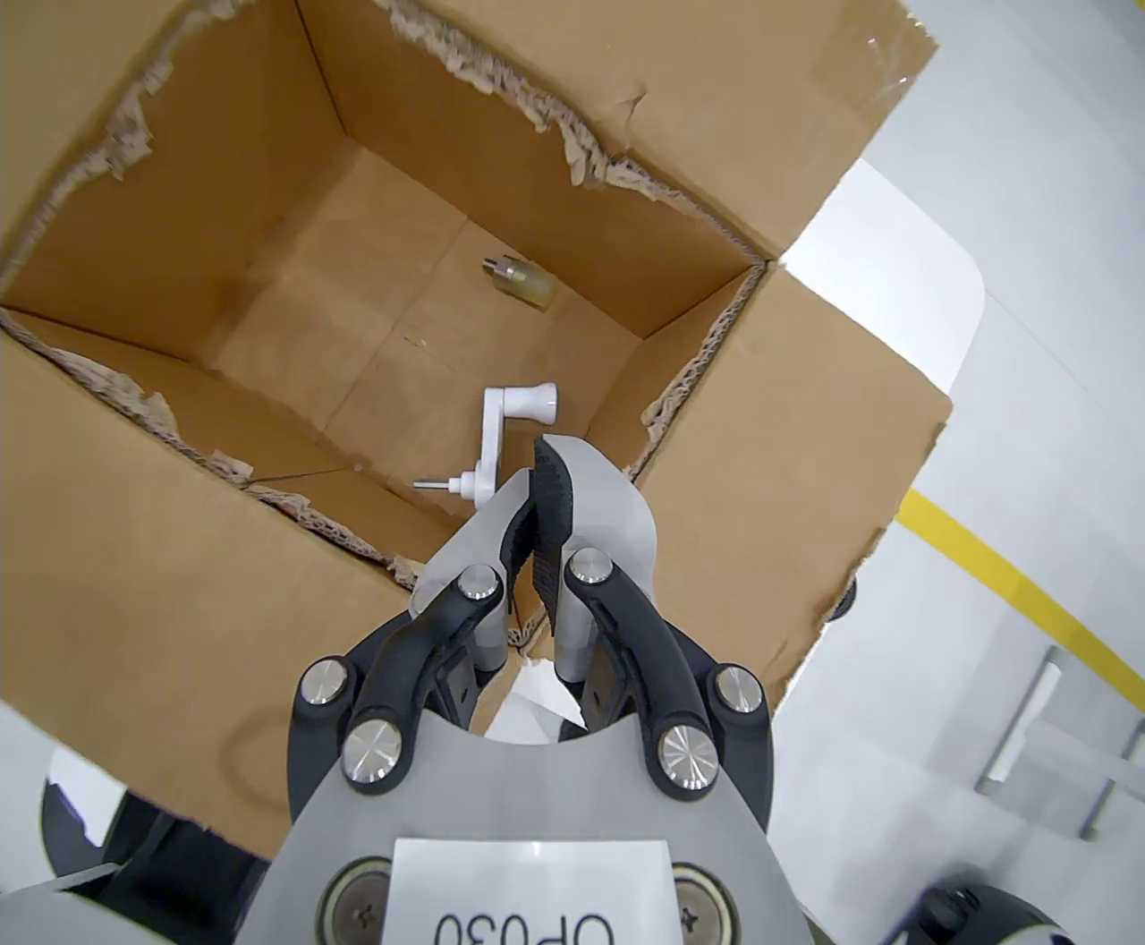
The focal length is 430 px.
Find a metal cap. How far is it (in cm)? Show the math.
Pixel: (522, 281)
Edges: (483, 261), (553, 295)
Span in the image = √((553 - 483)² + (295 - 261)²) = 78 px
Physical span ≈ 6.4 cm
Distance = focal length · physical span / span in the image = 430 · 6.4 / 78 = 35.3 cm
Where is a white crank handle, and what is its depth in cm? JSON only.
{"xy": [496, 438], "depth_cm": 33.1}
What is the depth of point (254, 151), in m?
0.264
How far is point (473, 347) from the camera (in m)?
0.349
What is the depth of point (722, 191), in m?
0.198
